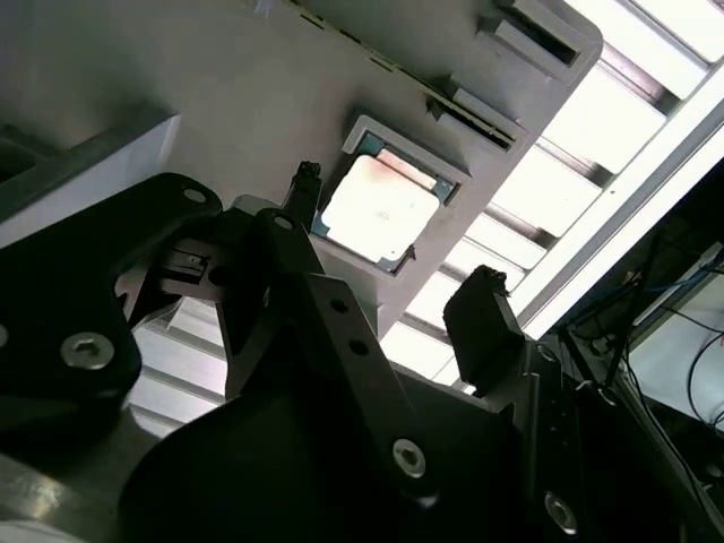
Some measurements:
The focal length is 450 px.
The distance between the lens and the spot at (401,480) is 5.9 centimetres.
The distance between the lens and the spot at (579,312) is 114.8 centimetres.
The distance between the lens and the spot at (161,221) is 9.1 centimetres.
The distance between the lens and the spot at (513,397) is 9.9 centimetres.
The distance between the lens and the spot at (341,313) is 8.5 centimetres.
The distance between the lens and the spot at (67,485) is 5.3 centimetres.
